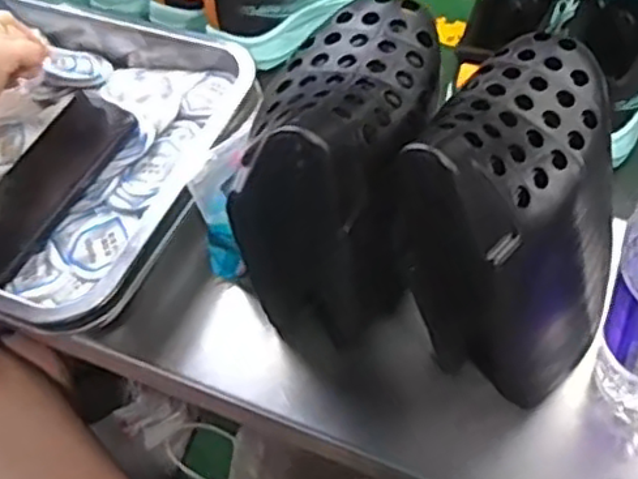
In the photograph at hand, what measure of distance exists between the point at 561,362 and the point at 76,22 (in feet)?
1.63

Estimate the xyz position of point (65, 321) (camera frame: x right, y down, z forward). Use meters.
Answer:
(-0.160, 0.053, 0.514)

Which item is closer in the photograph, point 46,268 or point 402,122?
point 402,122

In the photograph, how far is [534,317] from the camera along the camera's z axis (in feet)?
1.35

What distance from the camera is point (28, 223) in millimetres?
619

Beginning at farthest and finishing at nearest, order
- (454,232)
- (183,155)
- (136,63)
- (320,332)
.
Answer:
1. (136,63)
2. (183,155)
3. (320,332)
4. (454,232)

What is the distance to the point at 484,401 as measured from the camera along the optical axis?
47.8 cm

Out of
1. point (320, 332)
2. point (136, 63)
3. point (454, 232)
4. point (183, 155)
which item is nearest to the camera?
point (454, 232)

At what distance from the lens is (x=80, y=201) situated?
0.57 metres

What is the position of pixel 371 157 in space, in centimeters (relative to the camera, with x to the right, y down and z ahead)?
(2.6, -3.9, 36.7)

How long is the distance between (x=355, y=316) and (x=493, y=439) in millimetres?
122

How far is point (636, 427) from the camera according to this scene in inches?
17.82

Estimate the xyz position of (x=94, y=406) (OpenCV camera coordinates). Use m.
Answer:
(-0.265, 0.201, 0.950)

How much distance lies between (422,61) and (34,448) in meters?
0.45

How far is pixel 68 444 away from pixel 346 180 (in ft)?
1.38

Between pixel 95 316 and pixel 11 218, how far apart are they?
0.13 m

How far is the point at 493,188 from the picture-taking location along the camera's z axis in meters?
0.36

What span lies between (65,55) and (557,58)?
422 millimetres

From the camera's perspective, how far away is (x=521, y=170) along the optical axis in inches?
14.54

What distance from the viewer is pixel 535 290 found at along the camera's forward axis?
398mm

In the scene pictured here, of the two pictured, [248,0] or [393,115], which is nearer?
[393,115]

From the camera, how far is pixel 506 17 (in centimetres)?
60.8

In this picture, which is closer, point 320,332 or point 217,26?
point 320,332
